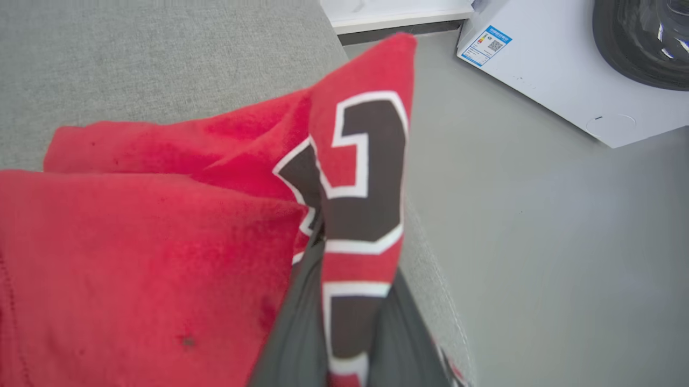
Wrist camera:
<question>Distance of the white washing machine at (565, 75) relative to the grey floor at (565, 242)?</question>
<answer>I'd say 0.440 m.</answer>
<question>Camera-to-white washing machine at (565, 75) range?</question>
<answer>The camera is 0.667 m from the white washing machine at (565, 75).</answer>
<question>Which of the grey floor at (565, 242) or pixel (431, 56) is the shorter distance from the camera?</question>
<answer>The grey floor at (565, 242) sits closer.</answer>
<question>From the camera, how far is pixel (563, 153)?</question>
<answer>The camera is 0.778 m from pixel (563, 153).</answer>
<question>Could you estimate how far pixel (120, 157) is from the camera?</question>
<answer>Approximately 0.133 m.</answer>
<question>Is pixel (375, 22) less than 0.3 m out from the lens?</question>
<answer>no</answer>
